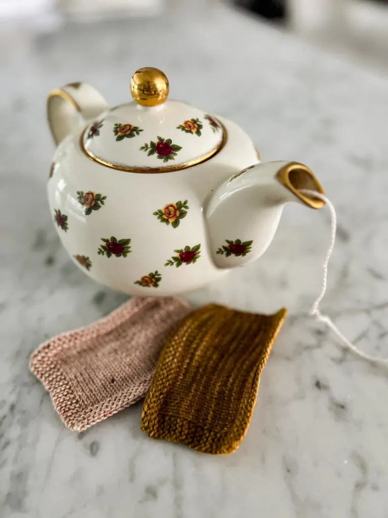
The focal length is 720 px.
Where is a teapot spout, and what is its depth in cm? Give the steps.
Position in the image: (255, 209)
Edges: (210, 249), (303, 165)
Apparent size = sqrt((303 - 210)^2 + (249 - 165)^2) = 125 px
True size ≈ 7.6 cm
Depth = focal length * true size / apparent size = 720 * 7.6 / 125 = 43.8 cm
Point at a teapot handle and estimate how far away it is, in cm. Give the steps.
Position in the image: (72, 109)
Edges: (49, 126), (97, 90)
Apparent size = sqrt((97 - 49)^2 + (126 - 90)^2) = 60 px
True size ≈ 4.4 cm
Depth = focal length * true size / apparent size = 720 * 4.4 / 60 = 52.8 cm
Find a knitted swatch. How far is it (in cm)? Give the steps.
Position in the image: (106, 360)
Edges: (53, 402), (182, 301)
Apparent size = sqrt((182 - 53)^2 + (402 - 301)^2) = 164 px
True size ≈ 10.8 cm
Depth = focal length * true size / apparent size = 720 * 10.8 / 164 = 47.4 cm
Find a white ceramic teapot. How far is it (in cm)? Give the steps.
Position in the image: (161, 188)
Edges: (56, 153), (319, 207)
Apparent size = sqrt((319 - 56)^2 + (207 - 153)^2) = 268 px
True size ≈ 17.0 cm
Depth = focal length * true size / apparent size = 720 * 17.0 / 268 = 45.7 cm
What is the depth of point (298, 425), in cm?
44.0
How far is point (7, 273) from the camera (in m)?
0.560
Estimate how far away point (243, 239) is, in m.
0.455
